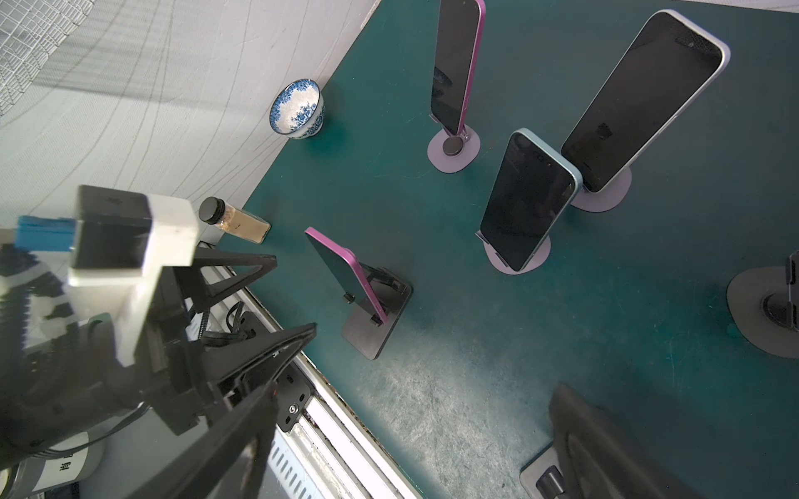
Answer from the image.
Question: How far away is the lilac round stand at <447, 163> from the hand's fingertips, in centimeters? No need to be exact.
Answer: 41 centimeters

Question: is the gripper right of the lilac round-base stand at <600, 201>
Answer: no

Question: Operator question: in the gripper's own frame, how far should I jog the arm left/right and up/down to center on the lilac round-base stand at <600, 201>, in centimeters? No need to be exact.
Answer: 25 centimeters right / 3 centimeters down

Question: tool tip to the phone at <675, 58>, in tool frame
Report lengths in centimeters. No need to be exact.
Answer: 21 centimeters right / 11 centimeters up / 20 centimeters forward

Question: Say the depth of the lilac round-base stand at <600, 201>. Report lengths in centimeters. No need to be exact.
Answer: 36 centimeters

